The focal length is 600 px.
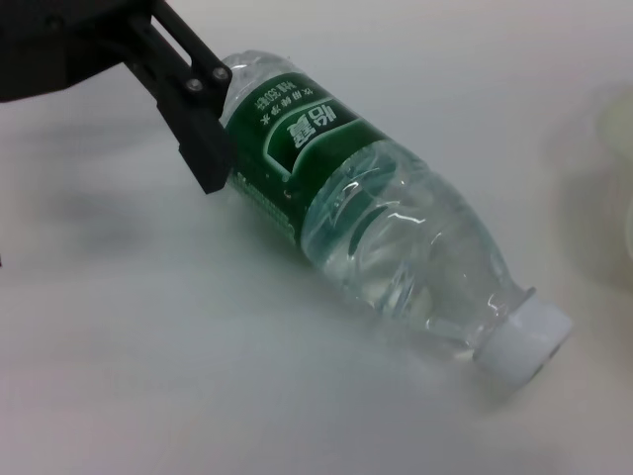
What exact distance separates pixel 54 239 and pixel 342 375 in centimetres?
13.8

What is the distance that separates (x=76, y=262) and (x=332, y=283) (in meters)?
0.109

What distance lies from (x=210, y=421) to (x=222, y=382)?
1.5cm

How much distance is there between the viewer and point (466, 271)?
209mm

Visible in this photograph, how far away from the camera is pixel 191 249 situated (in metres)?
0.263

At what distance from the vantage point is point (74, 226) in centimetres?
26.7

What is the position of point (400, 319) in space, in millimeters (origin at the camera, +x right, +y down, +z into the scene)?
(29, 30, 225)

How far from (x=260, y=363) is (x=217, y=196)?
3.53 inches

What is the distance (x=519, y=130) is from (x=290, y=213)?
0.164 m

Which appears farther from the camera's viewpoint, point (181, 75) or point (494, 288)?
point (494, 288)

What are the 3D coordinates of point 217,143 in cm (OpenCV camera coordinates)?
(-2.9, -2.6, 16.6)

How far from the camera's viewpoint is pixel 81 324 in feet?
0.778

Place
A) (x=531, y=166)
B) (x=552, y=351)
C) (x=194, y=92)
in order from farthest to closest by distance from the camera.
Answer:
(x=531, y=166) → (x=552, y=351) → (x=194, y=92)

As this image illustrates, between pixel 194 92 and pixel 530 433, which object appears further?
pixel 530 433

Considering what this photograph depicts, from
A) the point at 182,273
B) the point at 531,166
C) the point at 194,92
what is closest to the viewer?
the point at 194,92

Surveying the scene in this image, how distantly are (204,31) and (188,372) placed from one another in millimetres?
224

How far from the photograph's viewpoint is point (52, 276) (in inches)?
9.84

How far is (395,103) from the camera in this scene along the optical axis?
0.335 metres

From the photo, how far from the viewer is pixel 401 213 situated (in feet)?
0.695

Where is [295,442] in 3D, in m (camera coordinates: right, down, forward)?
(-0.010, 0.072, 0.213)

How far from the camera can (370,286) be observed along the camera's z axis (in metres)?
0.219

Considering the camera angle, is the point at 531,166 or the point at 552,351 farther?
the point at 531,166

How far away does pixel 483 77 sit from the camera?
0.355 metres
